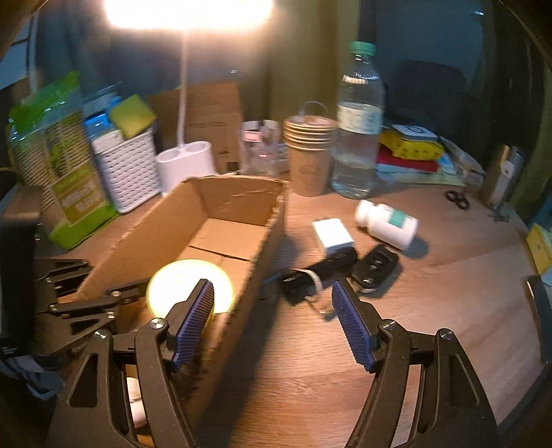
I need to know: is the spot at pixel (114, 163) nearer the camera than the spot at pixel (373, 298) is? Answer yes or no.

no

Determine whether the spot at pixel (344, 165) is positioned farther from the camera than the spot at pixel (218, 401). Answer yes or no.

yes

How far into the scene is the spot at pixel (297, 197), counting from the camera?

around 12.5 inches

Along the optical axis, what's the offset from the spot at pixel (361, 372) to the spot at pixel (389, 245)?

around 4.0 inches

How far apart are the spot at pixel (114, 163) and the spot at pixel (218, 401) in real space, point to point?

around 12.7 inches

